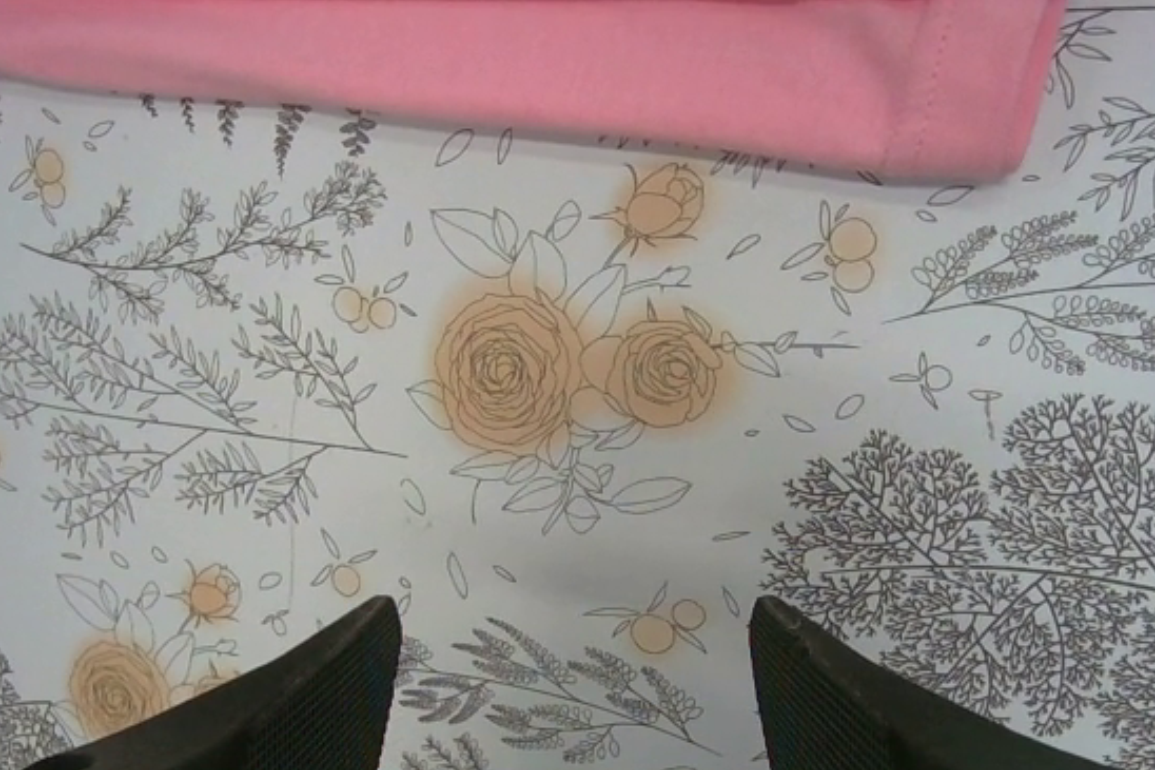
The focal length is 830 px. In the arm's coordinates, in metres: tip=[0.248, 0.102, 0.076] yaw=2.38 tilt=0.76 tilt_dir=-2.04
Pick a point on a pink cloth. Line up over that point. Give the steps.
Pink cloth: at (909, 85)
Spot straight below the gripper: (646, 545)
Offset right in the image ≈ 0.057 m
Offset up in the image ≈ 0.101 m
Image right, in the arm's axes = (cos(yaw), sin(yaw)) = (cos(2.38), sin(2.38)) = (-0.724, 0.690)
Image up, in the arm's axes = (-sin(yaw), cos(yaw)) = (-0.690, -0.724)
Move = offset right * image right + offset up * image up = 0.057 * (-0.724, 0.690) + 0.101 * (-0.690, -0.724) = (-0.111, -0.034) m
Goal = tip + move = (0.248, 0.102) + (-0.111, -0.034) = (0.137, 0.068) m
Length of the move = sqrt((-0.111)^2 + (-0.034)^2) = 0.116 m
Already lined up (within 0.02 m)? 0.116 >= 0.02, so no
